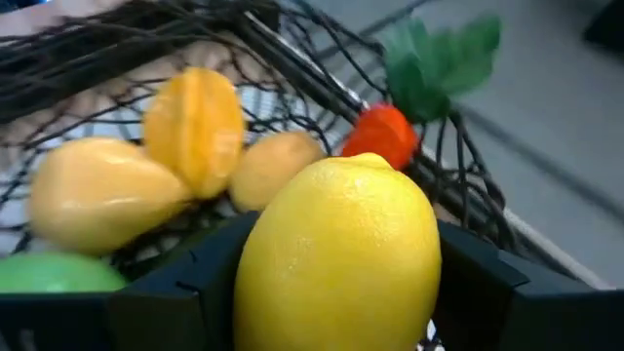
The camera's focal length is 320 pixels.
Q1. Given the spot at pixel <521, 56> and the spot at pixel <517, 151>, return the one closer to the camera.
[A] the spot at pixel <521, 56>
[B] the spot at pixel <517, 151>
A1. B

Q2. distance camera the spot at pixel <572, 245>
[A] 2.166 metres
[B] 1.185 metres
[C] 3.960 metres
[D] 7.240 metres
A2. B

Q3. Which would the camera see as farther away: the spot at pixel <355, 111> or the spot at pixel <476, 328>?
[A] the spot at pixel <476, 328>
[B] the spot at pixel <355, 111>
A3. B

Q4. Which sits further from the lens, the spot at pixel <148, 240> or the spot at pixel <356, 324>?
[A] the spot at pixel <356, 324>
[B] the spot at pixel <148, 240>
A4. B

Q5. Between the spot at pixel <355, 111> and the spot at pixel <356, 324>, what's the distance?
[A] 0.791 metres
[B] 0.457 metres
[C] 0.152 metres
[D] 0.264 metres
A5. D

